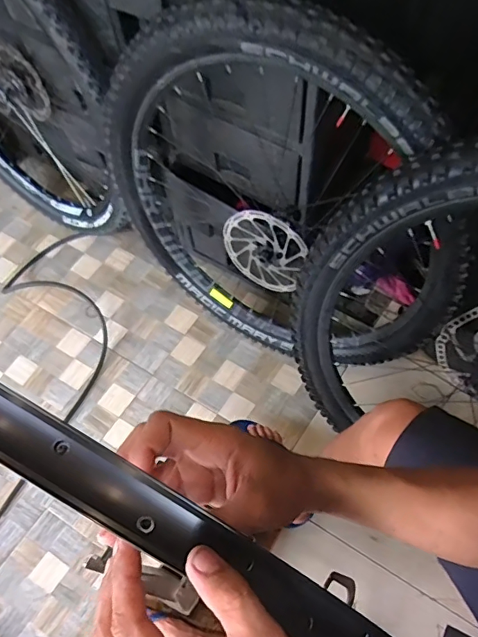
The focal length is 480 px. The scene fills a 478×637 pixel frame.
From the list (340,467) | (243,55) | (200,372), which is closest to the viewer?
(340,467)

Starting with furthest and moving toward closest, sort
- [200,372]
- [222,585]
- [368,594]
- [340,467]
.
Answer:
1. [200,372]
2. [368,594]
3. [340,467]
4. [222,585]

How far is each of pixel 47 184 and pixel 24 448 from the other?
4.980 feet

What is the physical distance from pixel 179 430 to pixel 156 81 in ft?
2.213

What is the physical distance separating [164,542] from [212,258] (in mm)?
1119

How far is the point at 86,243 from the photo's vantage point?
159.3 cm

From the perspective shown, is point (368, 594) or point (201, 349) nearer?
point (368, 594)

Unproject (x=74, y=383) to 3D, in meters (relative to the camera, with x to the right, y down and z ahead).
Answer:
(-0.407, 0.187, 1.233)

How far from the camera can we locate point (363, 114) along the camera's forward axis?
703mm

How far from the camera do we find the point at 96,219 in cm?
137.9

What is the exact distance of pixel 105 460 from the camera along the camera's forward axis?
0.252m

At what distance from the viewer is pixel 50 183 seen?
1633 millimetres

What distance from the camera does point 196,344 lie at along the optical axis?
1263 millimetres

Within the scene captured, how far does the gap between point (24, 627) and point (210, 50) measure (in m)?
1.092

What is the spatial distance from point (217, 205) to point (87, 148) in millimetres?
466

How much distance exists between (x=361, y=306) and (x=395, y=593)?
0.725 meters

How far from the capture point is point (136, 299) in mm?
1370

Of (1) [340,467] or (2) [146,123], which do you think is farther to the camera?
(2) [146,123]

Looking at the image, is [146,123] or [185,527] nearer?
[185,527]

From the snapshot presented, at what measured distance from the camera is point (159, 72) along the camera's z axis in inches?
32.57

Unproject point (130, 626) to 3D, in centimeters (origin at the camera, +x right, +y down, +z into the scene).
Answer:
(-5.6, 16.0, 22.1)

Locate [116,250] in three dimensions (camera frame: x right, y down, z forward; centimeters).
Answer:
(-33.5, -15.1, 147.2)

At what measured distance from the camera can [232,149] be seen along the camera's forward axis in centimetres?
104.6
